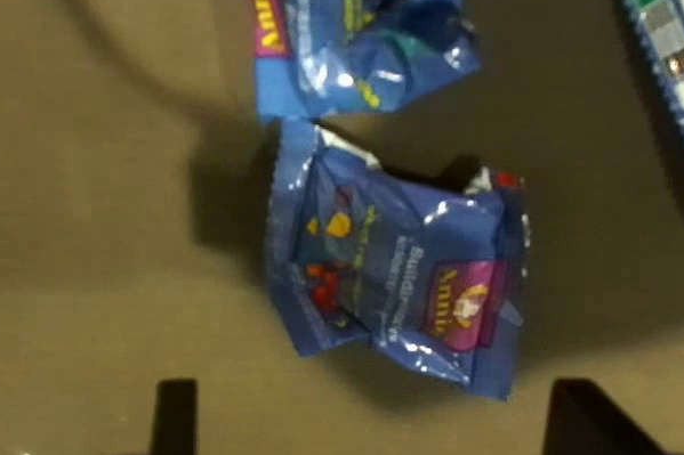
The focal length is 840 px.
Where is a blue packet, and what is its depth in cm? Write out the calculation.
Pixel: (394, 253)
Endpoints: (267, 230), (519, 287)
Size in pixels = sqrt((519 - 267)^2 + (287 - 230)^2) = 258 px
Real size ≈ 6.6 cm
Distance from the camera = focal length * real size / size in pixels = 840 * 6.6 / 258 = 21.5 cm
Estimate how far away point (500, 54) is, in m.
0.19
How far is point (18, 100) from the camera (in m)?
0.25
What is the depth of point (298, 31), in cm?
17.8
